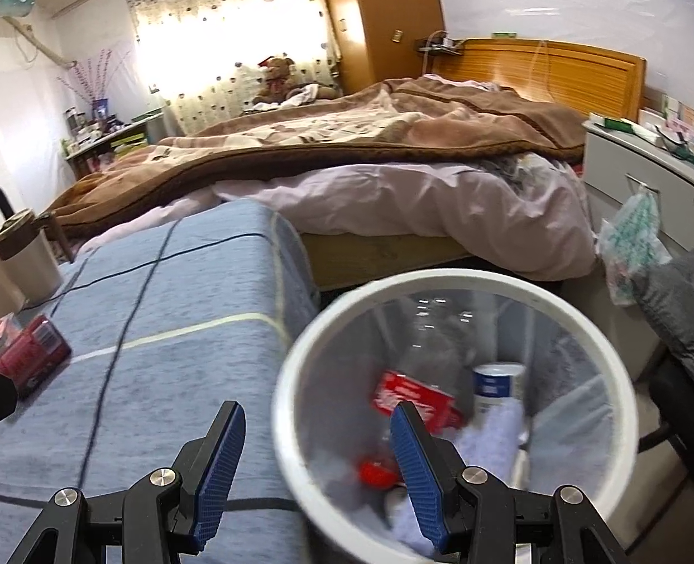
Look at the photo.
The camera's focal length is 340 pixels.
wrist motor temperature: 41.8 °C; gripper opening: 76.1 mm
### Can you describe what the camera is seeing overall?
This is a bedroom with a bed covered by a brown blanket near a bright window with spotted curtains. In front is a surface with a blue checked cloth, next to a round white-rimmed bin holding a clear plastic bottle and other items. Black gripper fingers with blue pads reach in from the bottom of the view.

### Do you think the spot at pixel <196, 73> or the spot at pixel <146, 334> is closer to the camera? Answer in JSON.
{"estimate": "spot at pixel <146, 334>"}

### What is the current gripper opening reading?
The gripper opening reads 76.1 mm.

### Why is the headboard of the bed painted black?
The headboard isn't black; it is an orange-brown wood color.

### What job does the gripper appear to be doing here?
Probably putting trash into a bin.

